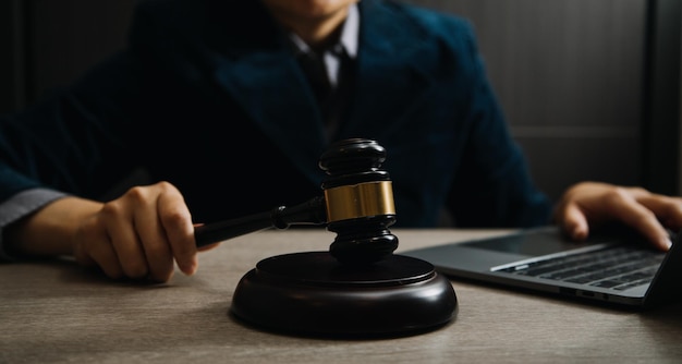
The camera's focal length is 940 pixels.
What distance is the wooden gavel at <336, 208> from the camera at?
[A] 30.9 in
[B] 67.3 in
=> [A] 30.9 in
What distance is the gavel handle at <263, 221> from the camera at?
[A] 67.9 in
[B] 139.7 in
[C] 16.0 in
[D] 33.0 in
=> [D] 33.0 in
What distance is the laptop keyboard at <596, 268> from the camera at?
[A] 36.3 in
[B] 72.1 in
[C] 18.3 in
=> [A] 36.3 in
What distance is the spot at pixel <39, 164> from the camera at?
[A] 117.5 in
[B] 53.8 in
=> [B] 53.8 in
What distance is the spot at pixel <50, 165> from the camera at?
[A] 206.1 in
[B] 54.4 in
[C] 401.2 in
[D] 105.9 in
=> [B] 54.4 in
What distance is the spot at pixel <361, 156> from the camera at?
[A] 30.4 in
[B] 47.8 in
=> [A] 30.4 in
